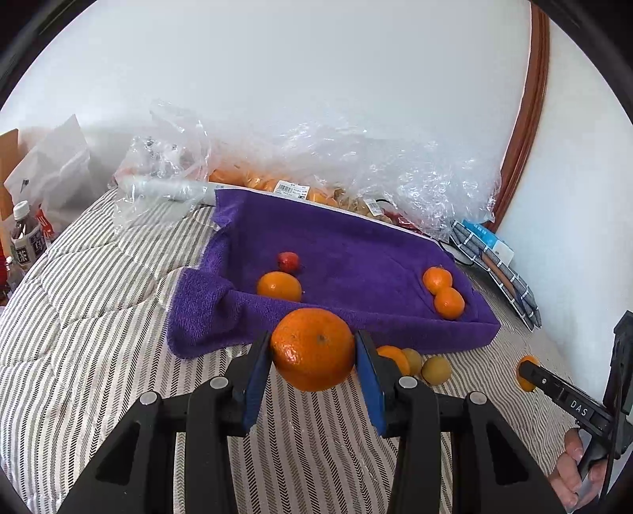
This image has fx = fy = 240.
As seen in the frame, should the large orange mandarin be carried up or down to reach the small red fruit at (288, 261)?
up
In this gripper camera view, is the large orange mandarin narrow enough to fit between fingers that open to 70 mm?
yes
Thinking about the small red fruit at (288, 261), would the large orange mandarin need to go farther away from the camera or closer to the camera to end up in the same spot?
farther
